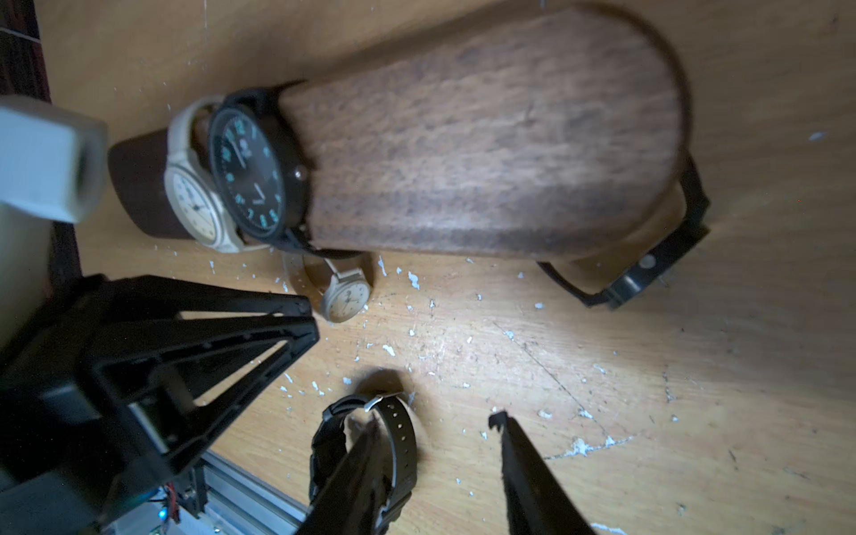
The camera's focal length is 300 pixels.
The sideways and vertical offset from the gripper's axis to the white watch seen at 195,203 is 9.5 cm left and 5.6 cm up.
In the gripper's forward direction, the gap from the tips to the white watch seen at 195,203 measures 5.1 cm.
The buckle seen at 375,402 is located 9.4 cm from the end effector's fingertips.
